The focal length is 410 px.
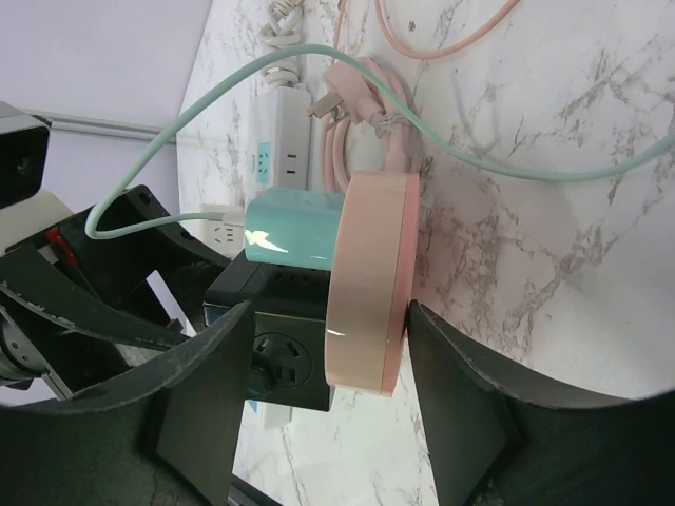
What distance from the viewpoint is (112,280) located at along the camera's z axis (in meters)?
0.219

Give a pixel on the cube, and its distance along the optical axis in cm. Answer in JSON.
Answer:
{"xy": [280, 306], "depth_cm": 17.4}

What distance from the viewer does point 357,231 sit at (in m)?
0.151

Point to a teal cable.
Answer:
[508,170]

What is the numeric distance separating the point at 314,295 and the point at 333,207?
39 mm

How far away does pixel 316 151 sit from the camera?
0.336 m

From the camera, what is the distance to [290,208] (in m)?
0.177

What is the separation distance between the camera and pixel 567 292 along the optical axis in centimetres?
15.6

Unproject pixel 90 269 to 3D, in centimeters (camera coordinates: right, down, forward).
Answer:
(-12.5, 0.8, 20.9)

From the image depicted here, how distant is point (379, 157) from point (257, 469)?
39.3 centimetres

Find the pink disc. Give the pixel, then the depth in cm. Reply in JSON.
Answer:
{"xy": [369, 274], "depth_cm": 14.5}

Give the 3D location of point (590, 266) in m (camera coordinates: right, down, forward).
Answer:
(0.093, 0.004, 0.149)

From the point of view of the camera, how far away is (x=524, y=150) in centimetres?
17.2

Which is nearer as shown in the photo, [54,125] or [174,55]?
[174,55]

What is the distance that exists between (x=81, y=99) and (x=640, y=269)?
3.215 ft

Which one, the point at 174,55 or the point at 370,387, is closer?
the point at 370,387

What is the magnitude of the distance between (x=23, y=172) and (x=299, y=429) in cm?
28.9

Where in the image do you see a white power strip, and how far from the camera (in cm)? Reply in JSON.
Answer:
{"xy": [283, 137], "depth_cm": 33.3}

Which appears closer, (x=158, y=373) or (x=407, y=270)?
(x=158, y=373)

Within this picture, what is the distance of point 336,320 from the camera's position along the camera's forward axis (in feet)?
0.487

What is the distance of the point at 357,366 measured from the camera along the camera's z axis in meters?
0.155
